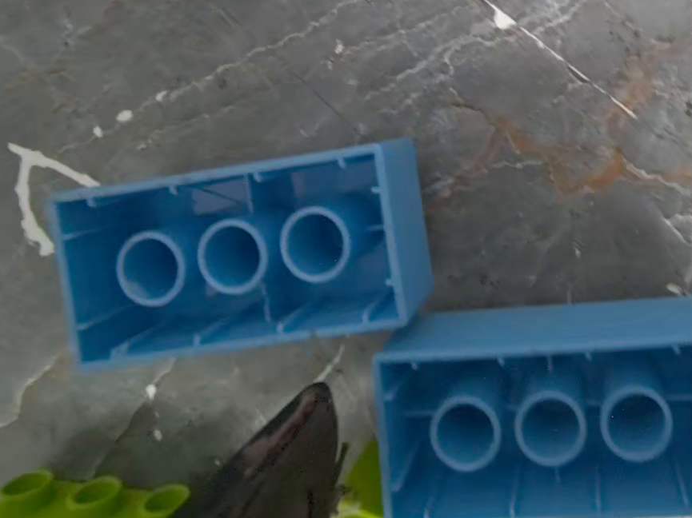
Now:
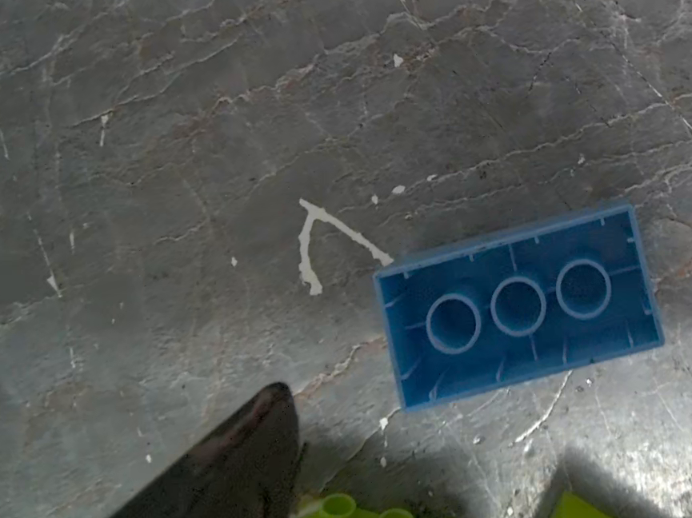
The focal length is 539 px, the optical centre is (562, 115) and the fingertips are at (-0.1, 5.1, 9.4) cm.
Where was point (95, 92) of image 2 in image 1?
out of view
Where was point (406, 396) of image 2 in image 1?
[83, 350]
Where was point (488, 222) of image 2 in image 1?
[237, 140]
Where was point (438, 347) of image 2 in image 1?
[130, 295]
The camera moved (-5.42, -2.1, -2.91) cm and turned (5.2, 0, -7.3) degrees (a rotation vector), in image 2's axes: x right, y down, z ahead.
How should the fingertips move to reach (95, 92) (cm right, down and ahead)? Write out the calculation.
Same point in image 1: out of view, so can't triangulate
Depth by eye ≈ 15.7 cm
Right of the camera = (x - centre x) * depth / focal length = (95 - 562) * 15.7 / 539 = -13.6 cm
Down from the camera = (y - centre y) * depth / focal length = (92 - 115) * 15.7 / 539 = -0.7 cm
Offset = (right, down, depth) - fingertips = (-13.6, -0.7, 15.7) - (-0.1, 5.1, 9.4) = (-13.5, -5.8, 6.3) cm
Would the fingertips close on that exact spot? no
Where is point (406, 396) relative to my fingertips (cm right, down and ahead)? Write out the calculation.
Same point in image 1: (83, 350)
Lens distortion: small
Corrected for the turn = (83, 350) rotated by (-5.2, 0, 7.3) degrees = (34, 344)
Disparity in x = 34 - 406 = -372 px
Pixels from centre = 34 - 562 = -528 px
Depth = (focal length * move right - pixels from centre * move ahead) / disparity = (539 * (-5.42) - (-528) * (-2.91)) / (-372) = (-2921.38 - 1536.48) / (-372) = -4457.86 / (-372) = 12.0 cm
Right of the camera ≈ -3.5 cm
Down from the camera ≈ 5.9 cm
Offset = (right, down, depth) - fingertips = (-3.5, 5.9, 12.0) - (-0.1, 5.1, 9.4) = (-3.4, 0.8, 2.6) cm
Would the fingertips close on that exact spot? no
